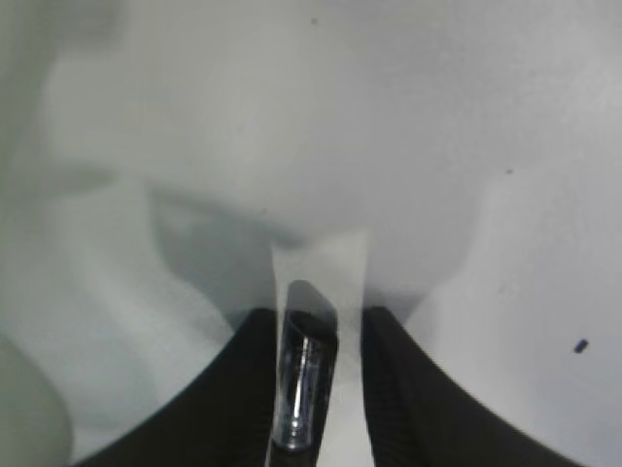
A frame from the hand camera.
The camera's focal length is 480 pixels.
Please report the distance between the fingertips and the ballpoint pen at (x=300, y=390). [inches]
0.6
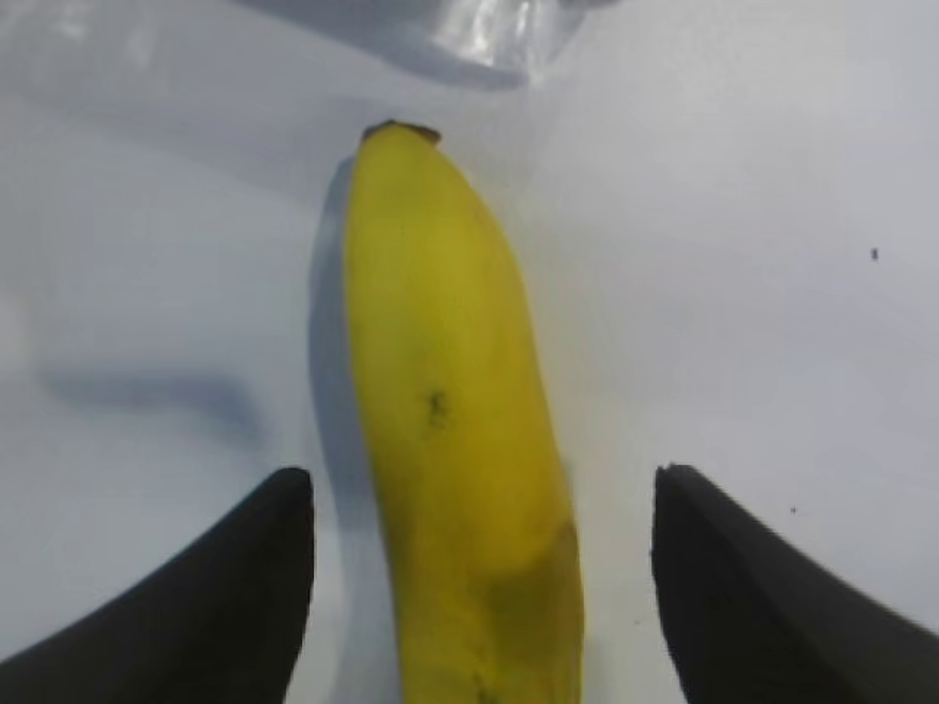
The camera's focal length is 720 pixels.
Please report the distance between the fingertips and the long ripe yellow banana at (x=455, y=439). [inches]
0.7
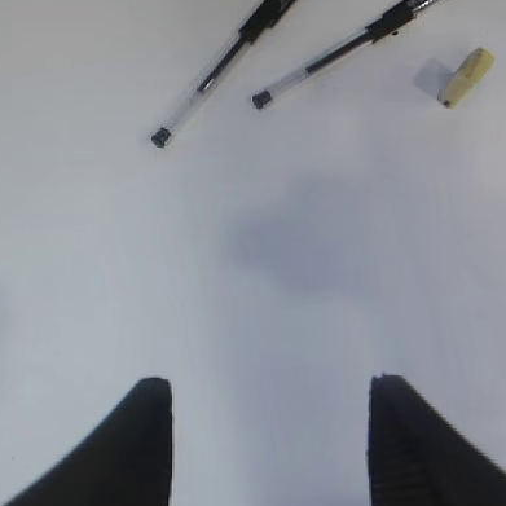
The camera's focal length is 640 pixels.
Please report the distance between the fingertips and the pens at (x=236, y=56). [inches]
11.4
